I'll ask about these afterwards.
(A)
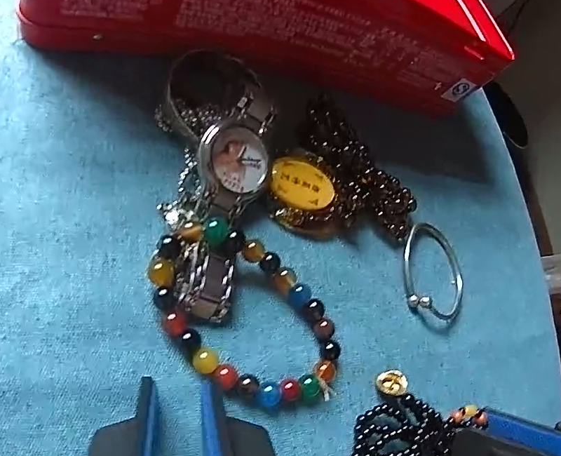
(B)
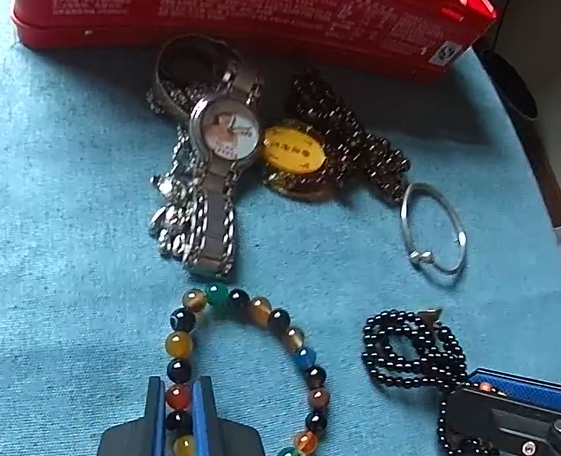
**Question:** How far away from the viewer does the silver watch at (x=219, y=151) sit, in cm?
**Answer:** approximately 15.5cm

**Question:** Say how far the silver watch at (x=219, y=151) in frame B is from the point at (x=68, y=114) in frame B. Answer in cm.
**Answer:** approximately 6.0cm

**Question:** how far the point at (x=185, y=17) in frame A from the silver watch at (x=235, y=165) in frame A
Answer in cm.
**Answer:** approximately 6.2cm

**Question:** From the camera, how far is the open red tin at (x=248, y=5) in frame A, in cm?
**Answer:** approximately 15.0cm

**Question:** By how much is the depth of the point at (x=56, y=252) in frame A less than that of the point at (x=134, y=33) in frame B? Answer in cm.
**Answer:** 4.5cm

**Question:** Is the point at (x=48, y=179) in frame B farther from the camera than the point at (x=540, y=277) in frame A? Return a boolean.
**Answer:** false

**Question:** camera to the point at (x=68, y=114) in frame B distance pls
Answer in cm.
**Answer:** approximately 14.6cm

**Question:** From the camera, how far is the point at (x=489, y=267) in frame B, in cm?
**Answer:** approximately 21.2cm

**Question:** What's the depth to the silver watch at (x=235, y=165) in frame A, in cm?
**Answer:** approximately 14.9cm

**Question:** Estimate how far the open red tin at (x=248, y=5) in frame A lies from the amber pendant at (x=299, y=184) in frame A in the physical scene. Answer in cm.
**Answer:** approximately 7.3cm

